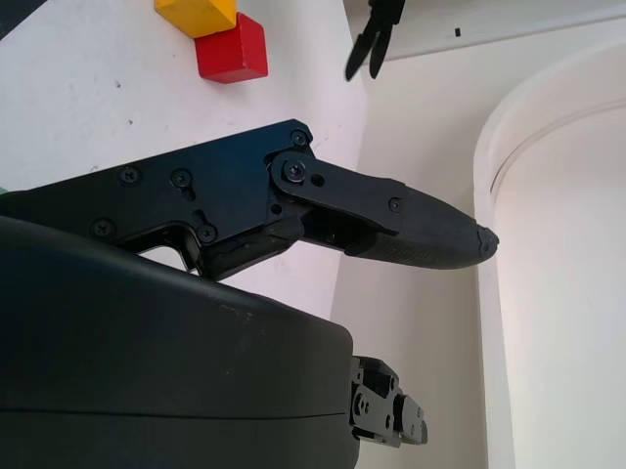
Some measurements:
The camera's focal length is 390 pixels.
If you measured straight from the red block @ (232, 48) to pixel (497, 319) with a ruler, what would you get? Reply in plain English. I get 602 mm.
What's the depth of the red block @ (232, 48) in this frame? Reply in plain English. Roughly 340 mm.
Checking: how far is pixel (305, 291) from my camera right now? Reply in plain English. Close to 635 mm.
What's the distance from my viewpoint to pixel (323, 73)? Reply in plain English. Somewhere near 651 mm.
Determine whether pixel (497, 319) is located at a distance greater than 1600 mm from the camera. No.
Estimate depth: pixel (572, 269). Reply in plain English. 809 mm from the camera.
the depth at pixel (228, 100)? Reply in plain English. Estimated at 399 mm.
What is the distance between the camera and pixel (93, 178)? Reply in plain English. The depth is 71 mm.
